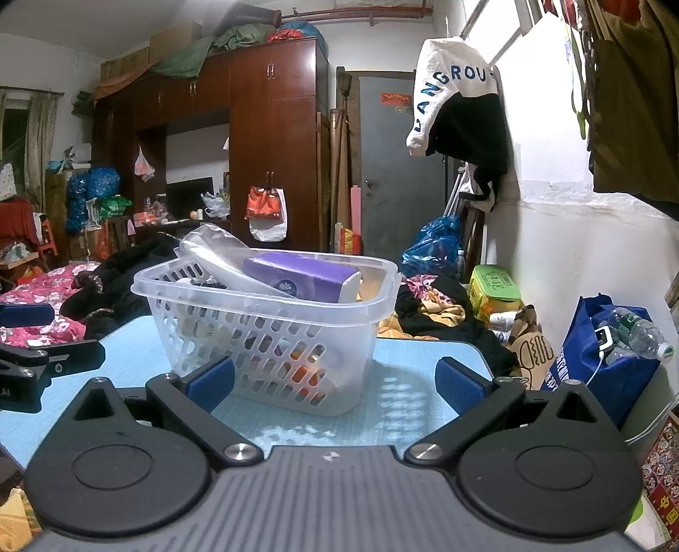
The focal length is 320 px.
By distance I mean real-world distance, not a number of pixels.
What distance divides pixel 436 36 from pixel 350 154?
1.49m

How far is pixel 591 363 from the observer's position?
1.407ft

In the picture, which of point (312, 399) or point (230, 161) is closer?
point (312, 399)

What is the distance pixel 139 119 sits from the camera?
237.9 centimetres

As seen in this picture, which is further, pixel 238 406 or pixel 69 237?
pixel 69 237

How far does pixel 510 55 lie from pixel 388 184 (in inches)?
67.35

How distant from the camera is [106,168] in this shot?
7.807 feet

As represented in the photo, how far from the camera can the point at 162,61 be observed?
2139 mm

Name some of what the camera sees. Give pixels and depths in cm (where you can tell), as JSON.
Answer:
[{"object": "blue bag", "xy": [614, 368]}, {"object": "purple tissue pack", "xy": [297, 272], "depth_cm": 33.1}]

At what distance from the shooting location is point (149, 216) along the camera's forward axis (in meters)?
2.67

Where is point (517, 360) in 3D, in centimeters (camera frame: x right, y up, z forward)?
(60.2, -25.2, 91.1)

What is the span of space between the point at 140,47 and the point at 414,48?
9.473 ft

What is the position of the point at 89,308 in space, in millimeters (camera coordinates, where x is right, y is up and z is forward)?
(-1017, -98, 1006)

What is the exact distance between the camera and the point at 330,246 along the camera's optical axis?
2.70 meters

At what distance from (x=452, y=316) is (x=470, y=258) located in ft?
2.02

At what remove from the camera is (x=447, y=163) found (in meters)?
2.50

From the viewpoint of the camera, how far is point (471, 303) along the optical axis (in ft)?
3.86

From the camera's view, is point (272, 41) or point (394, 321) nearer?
point (394, 321)
